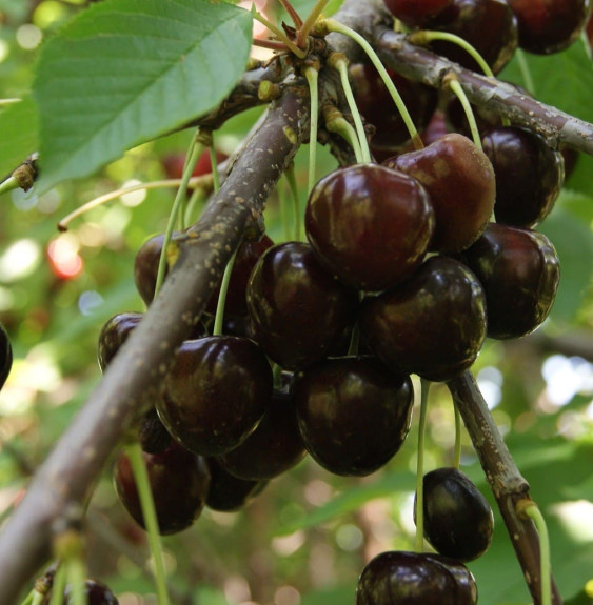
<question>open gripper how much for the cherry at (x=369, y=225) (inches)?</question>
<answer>0.9 inches.</answer>
